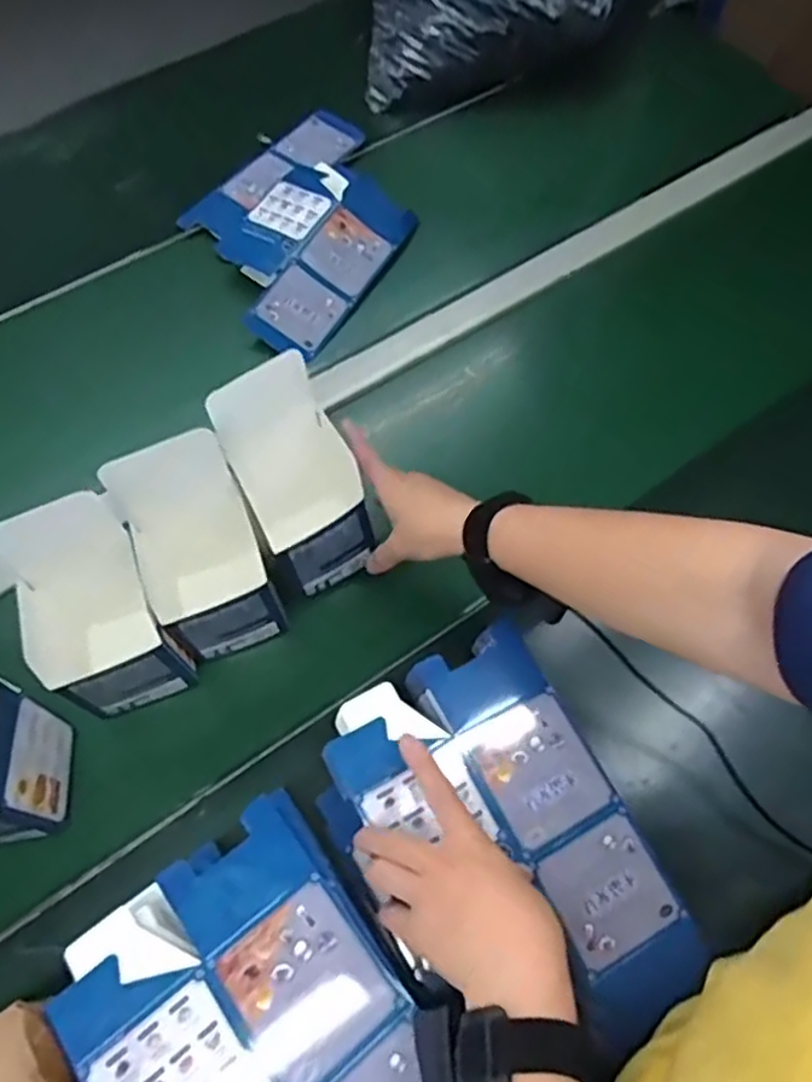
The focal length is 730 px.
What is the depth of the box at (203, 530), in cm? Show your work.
Edges: (153, 444), (236, 653)
Real span ≈ 17.2 cm
Apparent span = √((236 - 153)² + (653 - 444)²) = 225 px
Depth = focal length × real span / apparent span = 730 × 17.2 / 225 = 55.8 cm
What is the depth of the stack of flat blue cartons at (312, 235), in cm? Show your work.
Edges: (253, 333), (411, 211)
Real span ≈ 22.3 cm
Apparent span = √((411 - 253)² + (333 - 211)²) = 200 px
Depth = focal length × real span / apparent span = 730 × 22.3 / 200 = 81.4 cm
